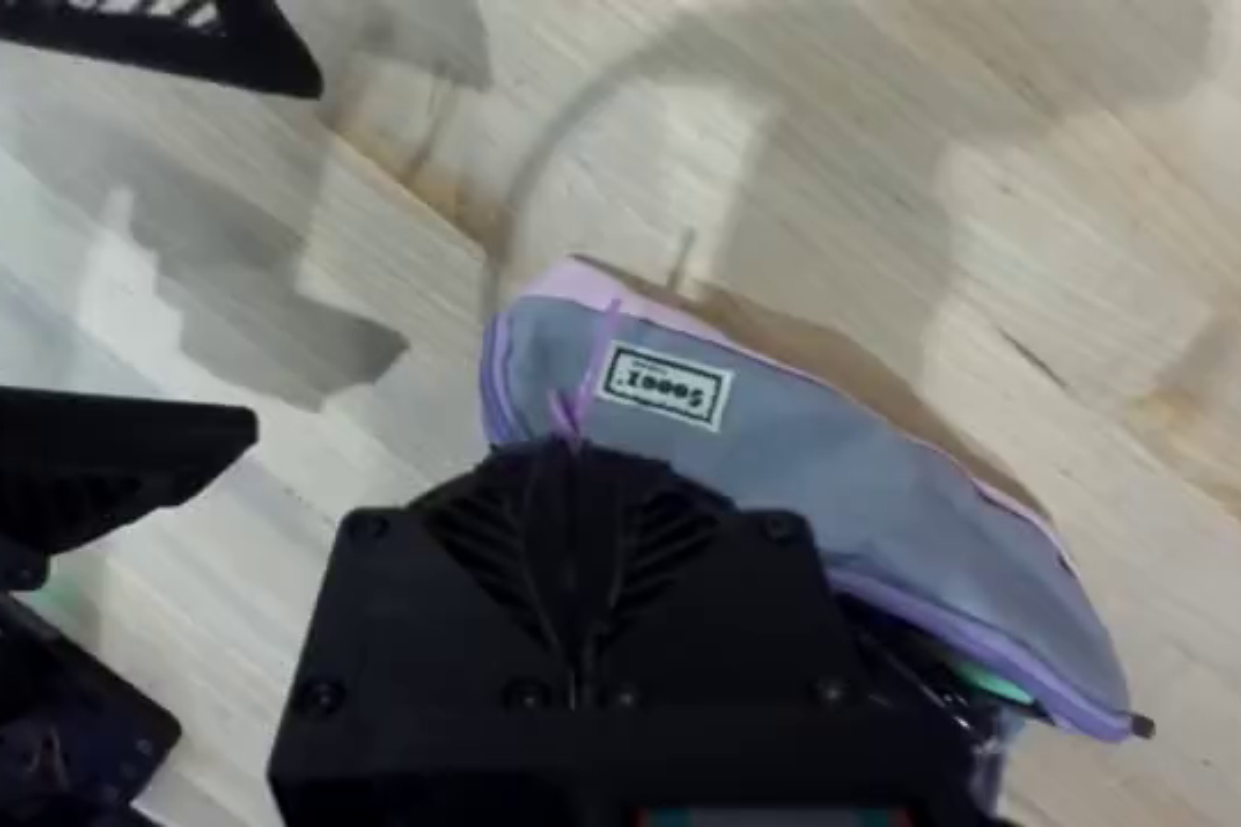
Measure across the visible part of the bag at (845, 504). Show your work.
Actual size ≈ 20.2 cm
Edges: (497, 332), (1108, 635)
Size in the image = √((1108 − 497)² + (635 − 332)²) = 682 px
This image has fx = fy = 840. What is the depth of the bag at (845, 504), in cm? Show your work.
Distance = focal length × actual size ÷ size in the image = 840 × 20.2 ÷ 682 = 24.9 cm
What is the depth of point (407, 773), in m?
0.096
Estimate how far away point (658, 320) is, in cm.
27.4
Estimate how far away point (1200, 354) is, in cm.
27.5
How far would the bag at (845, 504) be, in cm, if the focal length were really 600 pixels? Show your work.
Distance = focal length × actual size ÷ size in the image = 600 × 20.2 ÷ 682 = 17.8 cm
